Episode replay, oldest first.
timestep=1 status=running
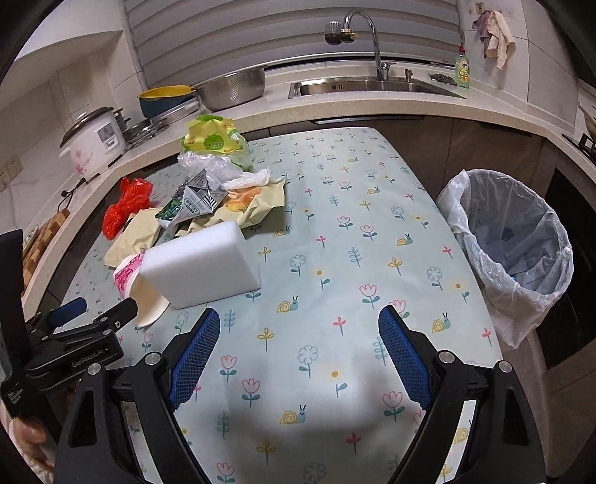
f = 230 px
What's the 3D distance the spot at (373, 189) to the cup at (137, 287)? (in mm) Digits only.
318
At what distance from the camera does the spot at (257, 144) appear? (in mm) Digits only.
495
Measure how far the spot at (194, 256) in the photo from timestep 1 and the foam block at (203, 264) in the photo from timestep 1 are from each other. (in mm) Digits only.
11
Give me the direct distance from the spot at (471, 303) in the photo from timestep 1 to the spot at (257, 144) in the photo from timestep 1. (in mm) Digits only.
513
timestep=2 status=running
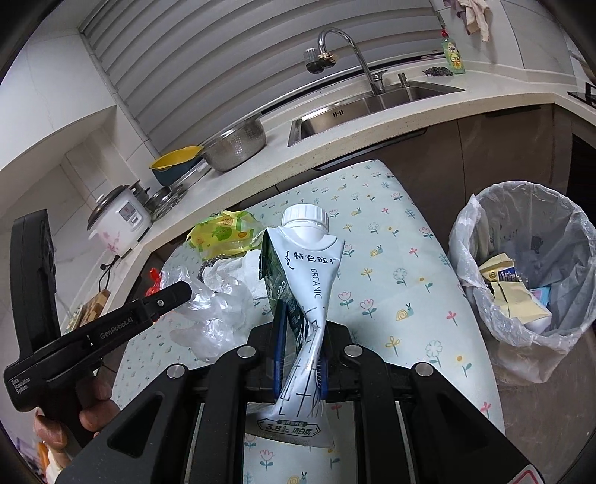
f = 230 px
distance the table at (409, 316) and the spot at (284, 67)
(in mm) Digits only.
1075
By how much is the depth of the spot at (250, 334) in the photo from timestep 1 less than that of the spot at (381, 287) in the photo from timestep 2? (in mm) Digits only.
54
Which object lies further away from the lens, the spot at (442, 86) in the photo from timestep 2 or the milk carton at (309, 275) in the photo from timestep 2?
spot at (442, 86) in the photo from timestep 2
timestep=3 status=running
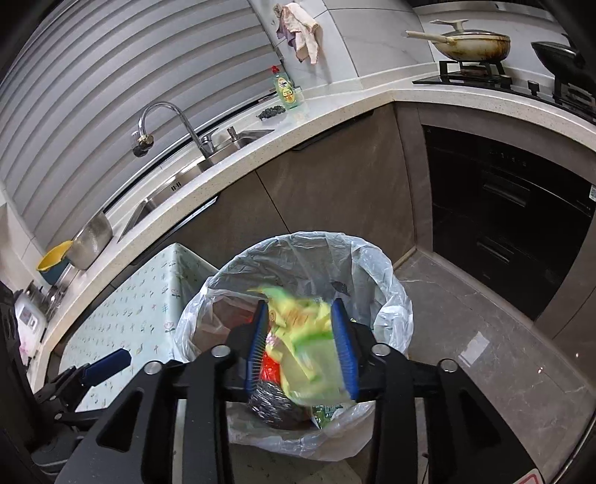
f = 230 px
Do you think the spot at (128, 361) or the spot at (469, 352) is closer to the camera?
spot at (128, 361)
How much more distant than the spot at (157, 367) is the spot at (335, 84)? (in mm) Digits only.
683
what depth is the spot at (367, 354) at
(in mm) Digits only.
78
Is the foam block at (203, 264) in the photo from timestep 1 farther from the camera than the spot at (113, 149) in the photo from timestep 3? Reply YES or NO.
NO
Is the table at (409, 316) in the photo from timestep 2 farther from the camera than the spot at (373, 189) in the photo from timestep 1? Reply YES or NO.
NO
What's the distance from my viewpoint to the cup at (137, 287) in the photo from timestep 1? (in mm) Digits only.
209
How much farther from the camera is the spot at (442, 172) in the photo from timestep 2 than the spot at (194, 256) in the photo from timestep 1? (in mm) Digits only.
334
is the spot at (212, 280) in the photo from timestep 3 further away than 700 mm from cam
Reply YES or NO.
NO
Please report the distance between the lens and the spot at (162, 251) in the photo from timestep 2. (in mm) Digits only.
694
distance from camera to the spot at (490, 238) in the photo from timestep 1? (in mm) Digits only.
367
